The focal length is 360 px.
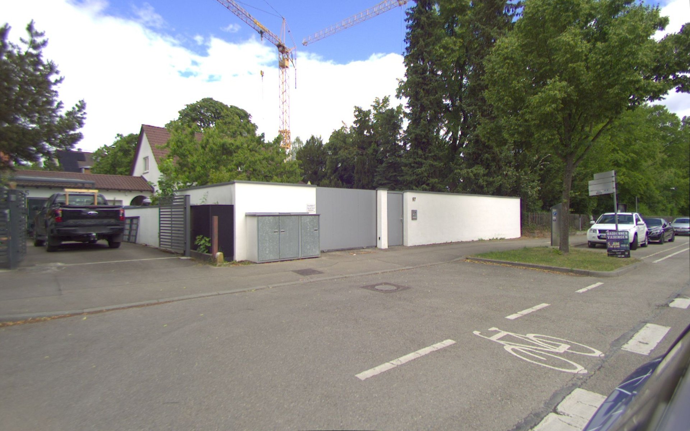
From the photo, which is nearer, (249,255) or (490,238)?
(249,255)

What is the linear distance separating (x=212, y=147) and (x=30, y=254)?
8811 millimetres

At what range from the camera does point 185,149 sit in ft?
59.2

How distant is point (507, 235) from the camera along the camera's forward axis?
20.0m

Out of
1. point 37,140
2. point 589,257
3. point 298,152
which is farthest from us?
point 298,152

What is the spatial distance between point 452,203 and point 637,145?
23.9 m

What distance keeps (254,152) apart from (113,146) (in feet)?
77.0

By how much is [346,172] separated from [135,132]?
2080cm

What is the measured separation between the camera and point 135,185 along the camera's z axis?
1050 inches

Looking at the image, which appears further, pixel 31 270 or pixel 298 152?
pixel 298 152

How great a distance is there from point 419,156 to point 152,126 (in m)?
21.2

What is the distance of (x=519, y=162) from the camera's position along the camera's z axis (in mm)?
24613

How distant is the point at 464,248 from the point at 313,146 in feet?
84.1

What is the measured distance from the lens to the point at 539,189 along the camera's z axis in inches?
906

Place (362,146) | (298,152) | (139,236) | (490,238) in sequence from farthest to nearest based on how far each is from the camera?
(298,152) → (362,146) → (490,238) → (139,236)

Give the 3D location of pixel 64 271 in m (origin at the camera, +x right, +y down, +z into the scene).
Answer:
(-5.80, 1.21, 7.50)

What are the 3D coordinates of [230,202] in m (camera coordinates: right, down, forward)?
(-3.16, -0.25, 10.22)

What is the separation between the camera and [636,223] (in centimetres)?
1617

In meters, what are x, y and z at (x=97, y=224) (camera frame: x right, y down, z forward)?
(-7.32, 0.39, 10.77)

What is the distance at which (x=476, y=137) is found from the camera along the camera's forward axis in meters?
20.1

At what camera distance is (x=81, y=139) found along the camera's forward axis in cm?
879

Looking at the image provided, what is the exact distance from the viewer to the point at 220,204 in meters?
9.59

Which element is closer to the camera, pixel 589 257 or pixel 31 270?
pixel 31 270
